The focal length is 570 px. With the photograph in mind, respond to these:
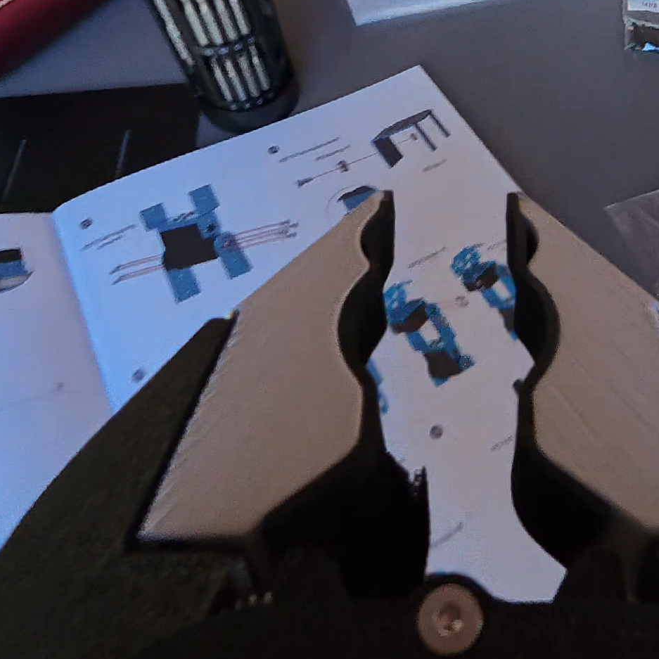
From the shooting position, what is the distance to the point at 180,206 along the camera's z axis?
0.304 m

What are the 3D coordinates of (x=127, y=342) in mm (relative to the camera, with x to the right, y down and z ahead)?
(-82, 1, 279)

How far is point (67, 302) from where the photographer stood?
29.1 cm

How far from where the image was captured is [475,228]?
10.63 inches

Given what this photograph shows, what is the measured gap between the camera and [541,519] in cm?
7.5

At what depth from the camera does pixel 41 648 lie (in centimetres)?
6.5

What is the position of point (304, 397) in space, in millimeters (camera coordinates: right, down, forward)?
(-2, 8, 84)

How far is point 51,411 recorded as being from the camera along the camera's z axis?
262mm

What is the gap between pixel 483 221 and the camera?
27.0 centimetres

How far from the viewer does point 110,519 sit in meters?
0.075

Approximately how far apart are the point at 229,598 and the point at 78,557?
17 millimetres

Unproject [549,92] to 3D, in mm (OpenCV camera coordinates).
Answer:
(129, -140, 294)

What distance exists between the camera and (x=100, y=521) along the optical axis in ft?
0.244
